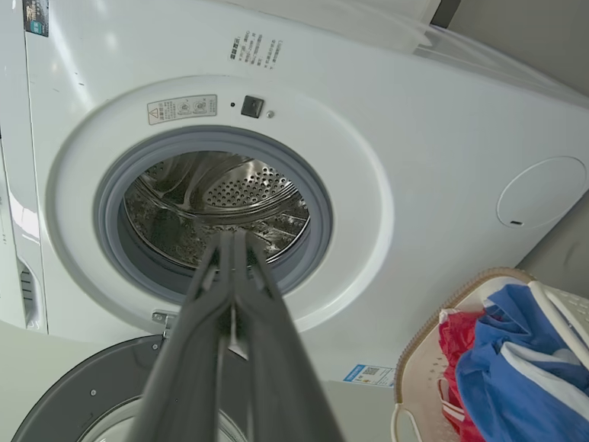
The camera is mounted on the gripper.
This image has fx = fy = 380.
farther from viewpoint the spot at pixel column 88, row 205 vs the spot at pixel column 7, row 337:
The spot at pixel column 7, row 337
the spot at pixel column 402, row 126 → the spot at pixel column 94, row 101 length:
0.345 m
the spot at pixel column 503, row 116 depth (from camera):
0.464 m
